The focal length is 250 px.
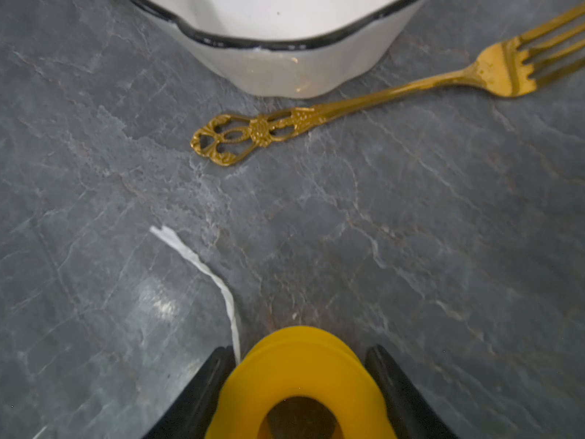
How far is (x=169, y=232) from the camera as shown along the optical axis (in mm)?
120

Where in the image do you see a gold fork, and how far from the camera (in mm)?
(334, 110), 116 mm

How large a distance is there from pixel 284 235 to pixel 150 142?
84mm

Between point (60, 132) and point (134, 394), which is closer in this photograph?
point (134, 394)

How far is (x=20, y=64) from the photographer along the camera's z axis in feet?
0.48

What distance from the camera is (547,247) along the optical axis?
10.1 cm

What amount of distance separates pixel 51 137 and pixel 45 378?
113mm

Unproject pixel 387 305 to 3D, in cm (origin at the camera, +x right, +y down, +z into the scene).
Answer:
(4.1, 3.4, 10.4)

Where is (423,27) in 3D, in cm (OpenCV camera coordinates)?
(6.6, -9.0, 12.1)

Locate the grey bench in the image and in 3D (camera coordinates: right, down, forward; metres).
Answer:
[448, 247], at (0.068, 0.011, 0.105)

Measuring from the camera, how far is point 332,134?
11.8 centimetres

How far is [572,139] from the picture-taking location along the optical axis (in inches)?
4.17

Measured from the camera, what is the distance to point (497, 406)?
0.310 feet

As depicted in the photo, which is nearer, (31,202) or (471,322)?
(471,322)

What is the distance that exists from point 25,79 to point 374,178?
201 mm

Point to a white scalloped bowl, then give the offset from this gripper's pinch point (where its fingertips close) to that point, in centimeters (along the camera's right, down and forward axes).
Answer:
(278, 64), offset (-0.8, -10.2, -0.8)

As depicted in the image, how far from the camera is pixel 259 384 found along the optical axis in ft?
0.24

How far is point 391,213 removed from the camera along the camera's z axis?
110mm

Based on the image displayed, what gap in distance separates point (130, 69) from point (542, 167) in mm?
209
